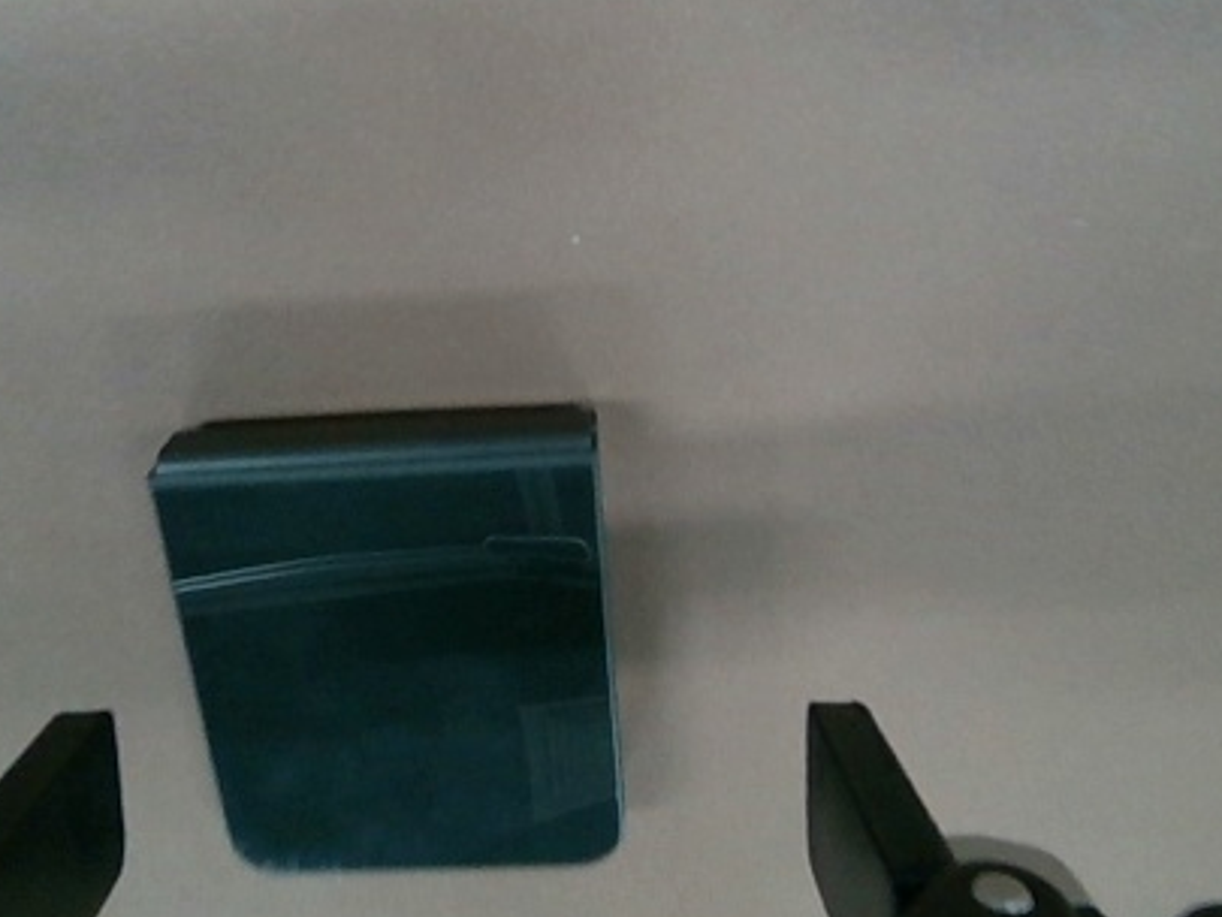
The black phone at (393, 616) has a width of 0.068 m.
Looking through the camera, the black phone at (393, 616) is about 0.185 m away.
